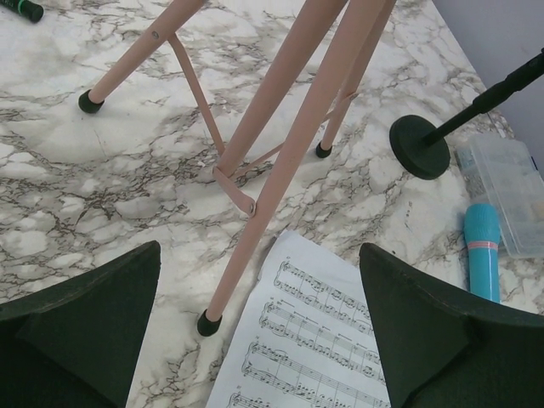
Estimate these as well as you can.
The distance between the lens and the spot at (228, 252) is 345 millimetres.
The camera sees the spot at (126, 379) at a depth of 114 millimetres.
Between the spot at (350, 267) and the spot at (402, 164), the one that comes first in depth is the spot at (350, 267).
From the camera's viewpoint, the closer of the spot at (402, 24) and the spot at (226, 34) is the spot at (226, 34).
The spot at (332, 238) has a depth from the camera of 403 millimetres.
